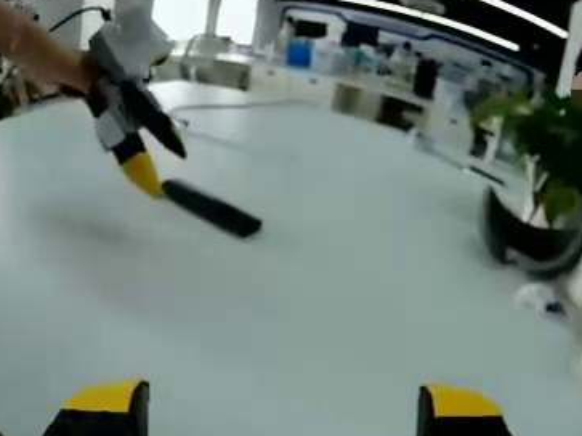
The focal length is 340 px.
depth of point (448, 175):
740 millimetres
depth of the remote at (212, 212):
385 millimetres
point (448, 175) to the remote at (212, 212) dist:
590 millimetres
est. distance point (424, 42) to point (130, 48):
5220 millimetres
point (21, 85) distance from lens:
1499 millimetres
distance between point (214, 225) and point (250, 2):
5512 millimetres
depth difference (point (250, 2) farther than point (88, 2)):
1937 millimetres
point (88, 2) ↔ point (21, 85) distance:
2040 millimetres
